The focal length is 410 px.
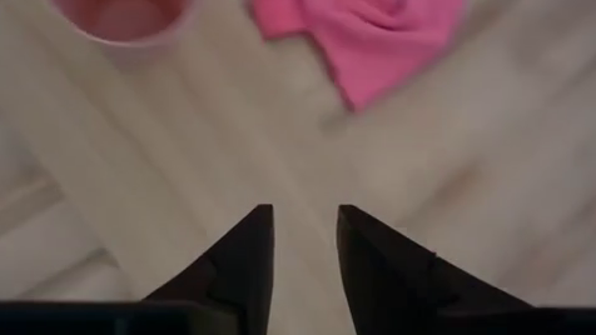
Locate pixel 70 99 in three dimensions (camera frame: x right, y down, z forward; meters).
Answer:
(-0.168, -0.050, 0.286)

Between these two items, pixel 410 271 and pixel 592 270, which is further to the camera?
pixel 592 270

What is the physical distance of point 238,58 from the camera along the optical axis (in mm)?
327

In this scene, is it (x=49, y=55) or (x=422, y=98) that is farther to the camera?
(x=422, y=98)

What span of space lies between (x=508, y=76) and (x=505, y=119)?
0.163 ft

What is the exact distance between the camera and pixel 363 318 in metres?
0.087

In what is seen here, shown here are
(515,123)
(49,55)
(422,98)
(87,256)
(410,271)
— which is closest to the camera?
(410,271)

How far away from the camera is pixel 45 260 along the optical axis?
1.047 ft

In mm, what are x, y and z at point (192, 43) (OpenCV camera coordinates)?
(-85, -99, 315)

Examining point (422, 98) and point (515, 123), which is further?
point (515, 123)

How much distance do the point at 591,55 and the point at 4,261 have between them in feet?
2.210

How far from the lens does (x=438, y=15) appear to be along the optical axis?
42.9cm

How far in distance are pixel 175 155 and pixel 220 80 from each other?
0.231 ft

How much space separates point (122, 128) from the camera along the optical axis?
29.8 centimetres

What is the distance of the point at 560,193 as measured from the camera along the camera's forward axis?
0.506 metres

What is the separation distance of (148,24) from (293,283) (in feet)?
0.789

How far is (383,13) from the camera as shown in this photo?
0.395 meters

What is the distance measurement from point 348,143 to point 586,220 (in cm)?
33.4

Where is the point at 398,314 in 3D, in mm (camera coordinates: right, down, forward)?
(16, 24, 69)

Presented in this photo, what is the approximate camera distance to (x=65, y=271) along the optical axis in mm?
324

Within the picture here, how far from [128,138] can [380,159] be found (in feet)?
0.810

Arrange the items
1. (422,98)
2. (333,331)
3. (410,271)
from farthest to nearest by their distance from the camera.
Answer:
1. (422,98)
2. (333,331)
3. (410,271)

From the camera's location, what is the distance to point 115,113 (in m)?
0.297
